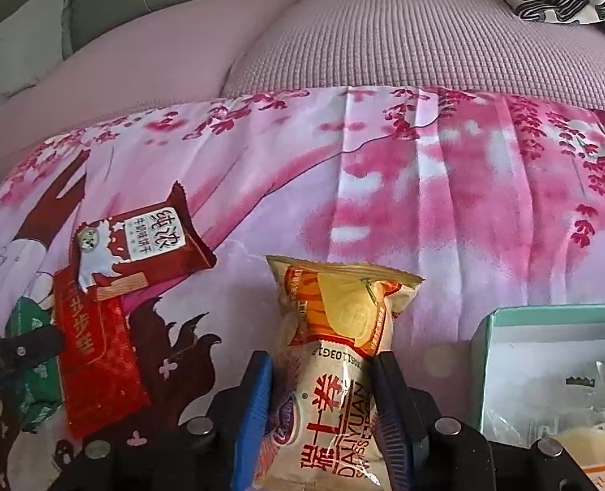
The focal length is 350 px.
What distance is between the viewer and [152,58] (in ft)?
1.529

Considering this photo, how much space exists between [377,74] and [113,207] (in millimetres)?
247

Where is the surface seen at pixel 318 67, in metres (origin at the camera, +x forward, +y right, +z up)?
(0.310, 0.014, 0.176)

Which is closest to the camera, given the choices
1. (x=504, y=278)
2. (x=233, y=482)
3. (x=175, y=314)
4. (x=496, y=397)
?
(x=233, y=482)

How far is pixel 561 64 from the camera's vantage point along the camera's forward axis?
24.3 centimetres

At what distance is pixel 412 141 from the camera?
8.31 inches

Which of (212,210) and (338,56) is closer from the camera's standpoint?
(212,210)

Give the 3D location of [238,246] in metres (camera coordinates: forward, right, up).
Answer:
(0.188, -0.035, -0.001)

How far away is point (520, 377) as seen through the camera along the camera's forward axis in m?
0.115

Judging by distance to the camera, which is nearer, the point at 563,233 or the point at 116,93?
the point at 563,233

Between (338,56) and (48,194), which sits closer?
(48,194)

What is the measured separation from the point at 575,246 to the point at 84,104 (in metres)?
0.617

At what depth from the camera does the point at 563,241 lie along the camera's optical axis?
148 mm

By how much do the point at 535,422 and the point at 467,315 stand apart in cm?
5.7

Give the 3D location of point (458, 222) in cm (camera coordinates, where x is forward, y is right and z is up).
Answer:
(16.8, 8.0, 1.3)

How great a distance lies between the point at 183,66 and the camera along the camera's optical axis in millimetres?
421

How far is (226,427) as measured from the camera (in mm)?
75

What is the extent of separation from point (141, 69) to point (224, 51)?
13.7 centimetres

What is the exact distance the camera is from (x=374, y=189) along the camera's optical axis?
19.1cm

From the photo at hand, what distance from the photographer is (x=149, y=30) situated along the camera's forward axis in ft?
1.901

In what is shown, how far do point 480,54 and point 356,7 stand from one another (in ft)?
0.647

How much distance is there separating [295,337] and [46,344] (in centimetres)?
14.6

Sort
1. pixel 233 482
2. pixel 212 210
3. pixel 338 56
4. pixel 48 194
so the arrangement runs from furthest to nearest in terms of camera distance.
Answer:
pixel 338 56
pixel 48 194
pixel 212 210
pixel 233 482
